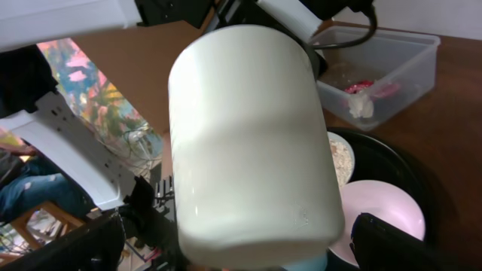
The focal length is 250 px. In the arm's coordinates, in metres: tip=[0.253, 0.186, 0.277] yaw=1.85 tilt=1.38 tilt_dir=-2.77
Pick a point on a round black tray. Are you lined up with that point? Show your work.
Round black tray: pixel (385, 165)
Spot straight below the gripper: (238, 224)
Offset right in the picture ≈ 0.125 m
Offset up in the picture ≈ 0.237 m
Picture right, in the arm's axes = (cos(yaw), sin(yaw)) = (cos(1.85), sin(1.85)) = (-0.276, 0.961)
Picture up, in the arm's axes = (-sin(yaw), cos(yaw)) = (-0.961, -0.276)
Move = offset right × picture right + offset up × picture up = 0.125 × (-0.276, 0.961) + 0.237 × (-0.961, -0.276) = (-0.262, 0.055) m
Goal = tip + move = (0.253, 0.186) + (-0.262, 0.055) = (-0.009, 0.241) m
Distance to move = √((-0.262)² + 0.055²) = 0.268 m
Lined up (within 0.02 m)? 0.268 ≥ 0.02, so no
